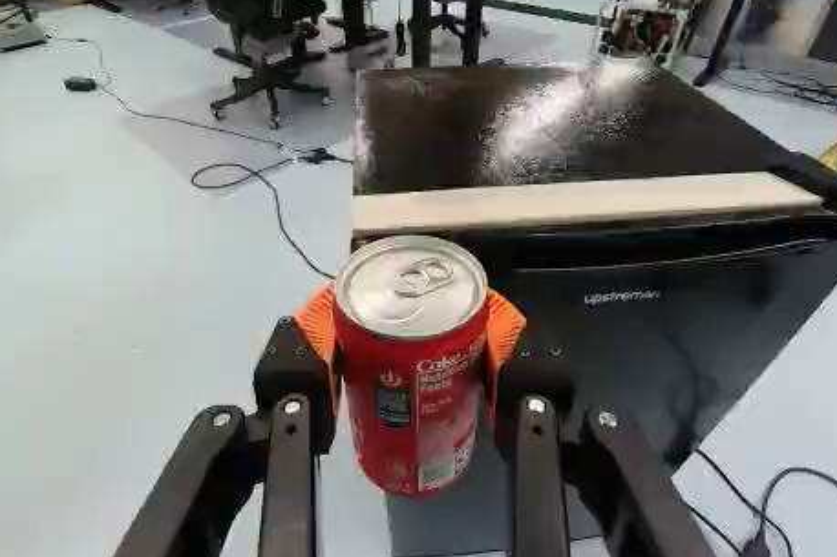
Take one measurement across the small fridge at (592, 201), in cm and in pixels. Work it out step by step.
Actual size ~ 57.7 cm
Edges: (430, 68), (777, 353)
Size in pixels = sqrt((777 - 430)**2 + (353 - 68)**2) = 449 px
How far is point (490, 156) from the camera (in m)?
0.482
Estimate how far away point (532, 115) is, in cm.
55.5
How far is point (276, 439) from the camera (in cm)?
11.8
